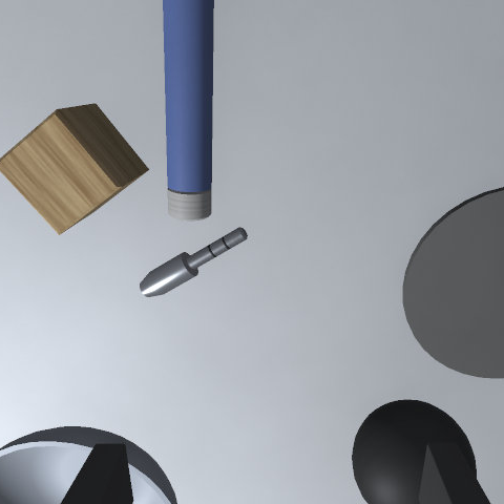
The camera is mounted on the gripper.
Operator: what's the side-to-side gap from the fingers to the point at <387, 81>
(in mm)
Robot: right 44
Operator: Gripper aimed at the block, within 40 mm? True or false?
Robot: False.
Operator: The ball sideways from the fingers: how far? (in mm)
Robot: right 52
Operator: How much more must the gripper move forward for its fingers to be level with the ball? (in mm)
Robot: 74
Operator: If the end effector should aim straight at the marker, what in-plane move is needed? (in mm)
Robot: left 33 / up 71
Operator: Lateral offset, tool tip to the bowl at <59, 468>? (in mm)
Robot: left 127
